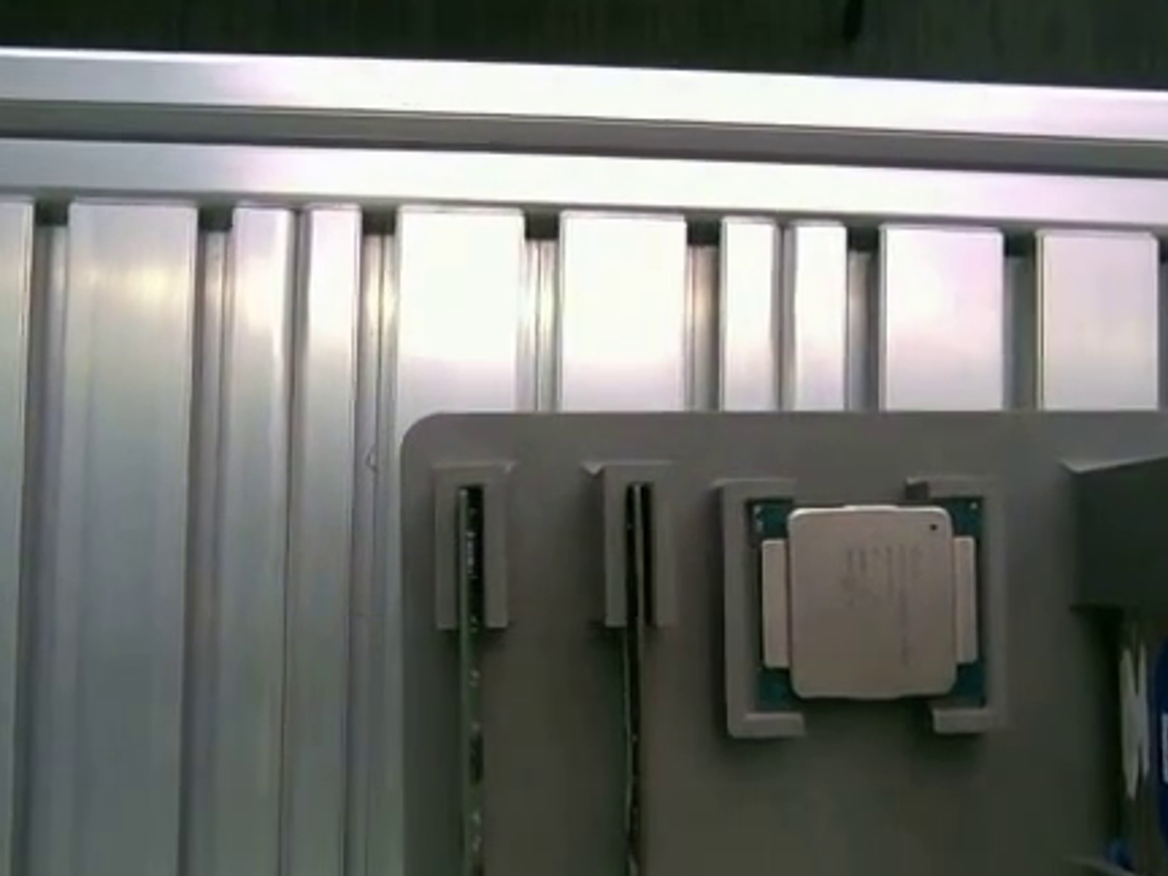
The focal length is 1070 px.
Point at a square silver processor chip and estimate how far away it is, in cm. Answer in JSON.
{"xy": [869, 569], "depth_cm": 23.8}
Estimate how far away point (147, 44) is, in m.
1.096
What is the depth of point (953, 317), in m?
0.262
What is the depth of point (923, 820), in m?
0.250
